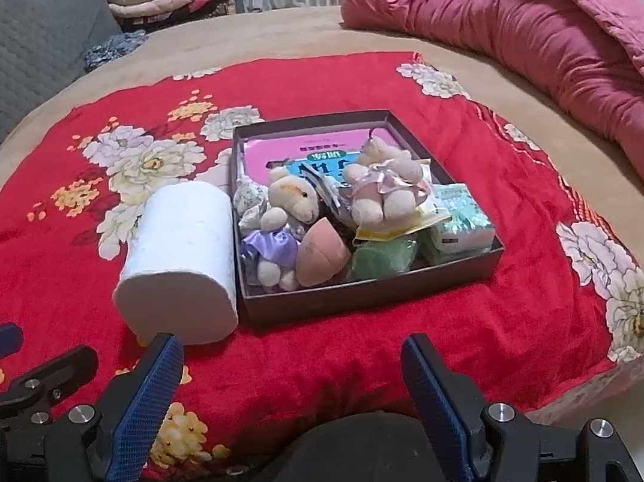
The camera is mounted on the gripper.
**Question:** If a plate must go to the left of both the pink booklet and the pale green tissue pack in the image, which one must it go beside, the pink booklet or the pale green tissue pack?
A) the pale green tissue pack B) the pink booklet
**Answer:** B

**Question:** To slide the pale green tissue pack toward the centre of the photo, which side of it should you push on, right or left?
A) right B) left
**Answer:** A

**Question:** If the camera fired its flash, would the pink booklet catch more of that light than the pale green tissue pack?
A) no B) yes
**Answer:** A

